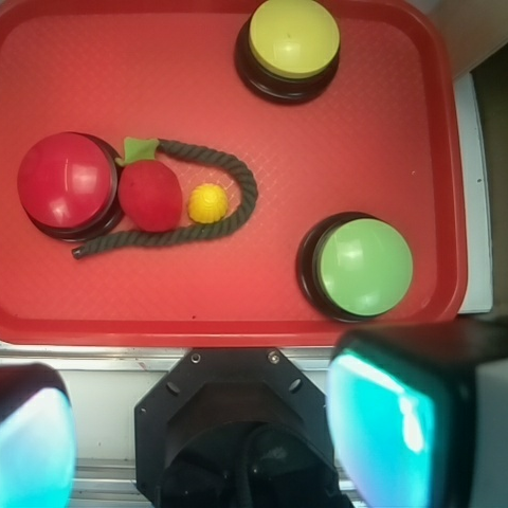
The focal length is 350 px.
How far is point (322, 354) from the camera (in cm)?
28.1
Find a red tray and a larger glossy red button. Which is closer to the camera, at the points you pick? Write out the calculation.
Red tray: pixel (201, 302), depth ≈ 28.1 cm
Larger glossy red button: pixel (66, 182), depth ≈ 24.5 cm
Depths: 24.5 < 28.1
Closer to the camera: larger glossy red button
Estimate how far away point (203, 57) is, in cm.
29.3
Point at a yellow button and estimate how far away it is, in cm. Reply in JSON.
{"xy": [293, 37], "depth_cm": 25.6}
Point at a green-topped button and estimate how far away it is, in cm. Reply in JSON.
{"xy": [365, 267], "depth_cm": 24.8}
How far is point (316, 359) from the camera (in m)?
0.281
